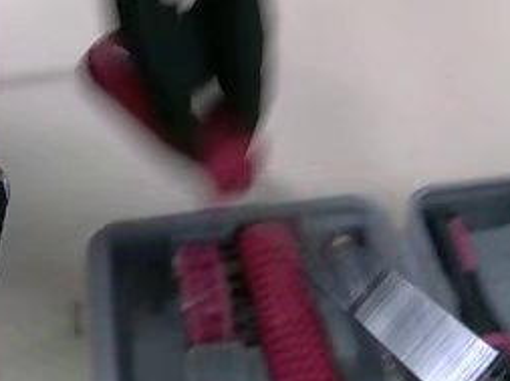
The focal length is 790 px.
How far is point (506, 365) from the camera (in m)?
0.273
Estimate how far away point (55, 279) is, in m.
0.315
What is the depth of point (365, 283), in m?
0.296
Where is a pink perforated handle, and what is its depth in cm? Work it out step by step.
Position in the image: (299, 357)
Opposite edges: (266, 360), (326, 345)
Span in pixels = √((326 - 266)² + (360 - 345)²) = 62 px
True span ≈ 2.2 cm
Depth = focal length × true span / span in pixels = 790 × 2.2 / 62 = 28.0 cm
